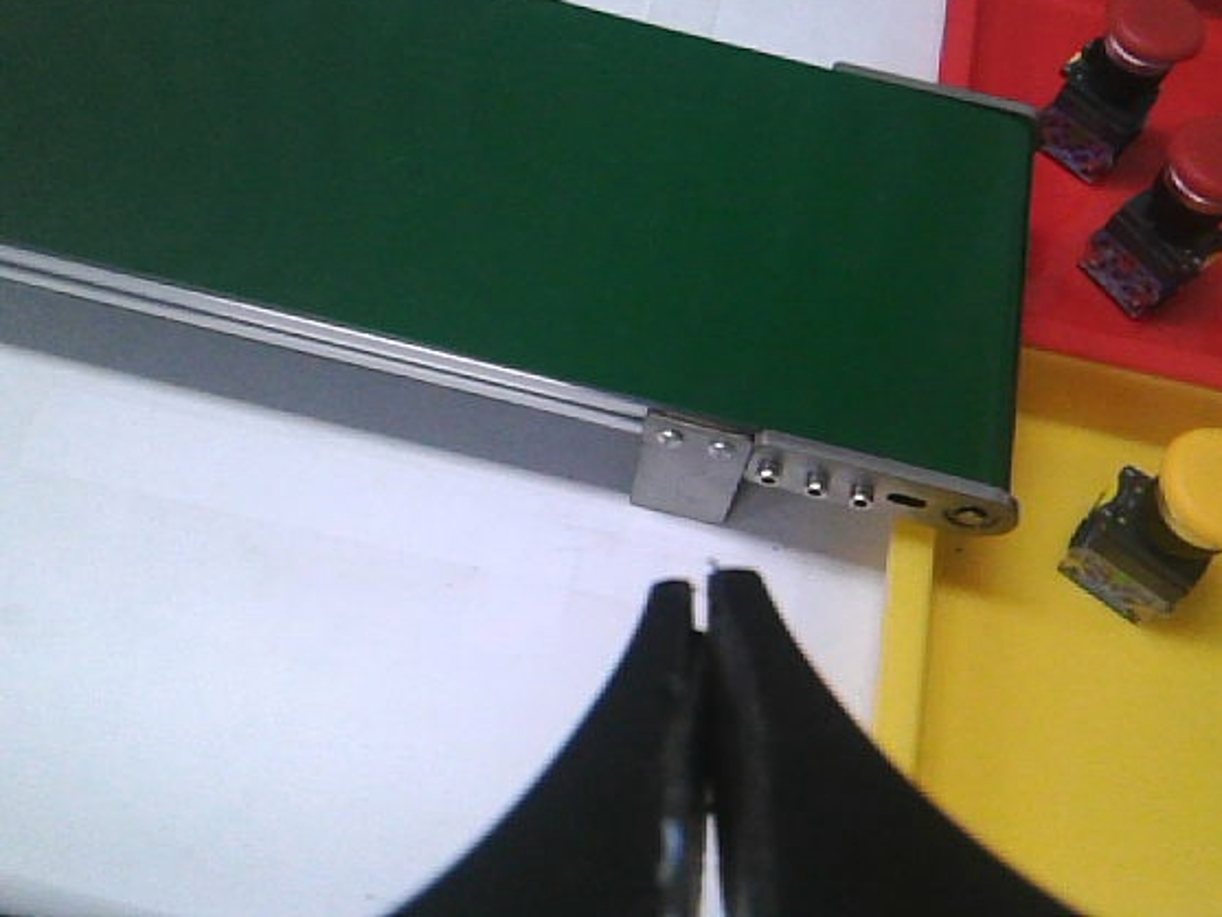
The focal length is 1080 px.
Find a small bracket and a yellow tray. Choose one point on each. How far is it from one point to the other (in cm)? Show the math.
Small bracket: pixel (694, 461), depth ≈ 33.6 cm
Yellow tray: pixel (1201, 762), depth ≈ 35.3 cm
Gap in the image plane ≈ 19.1 cm
Depth gap = 35.3 − 33.6 = 1.7 cm
Distance = √(gap in the image plane² + depth gap²) = √(19.1² + 1.7²) = 19.2 cm
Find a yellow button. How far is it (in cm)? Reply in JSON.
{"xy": [1220, 488], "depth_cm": 31.8}
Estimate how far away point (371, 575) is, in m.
0.355
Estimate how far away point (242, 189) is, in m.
0.338
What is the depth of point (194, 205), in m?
0.333
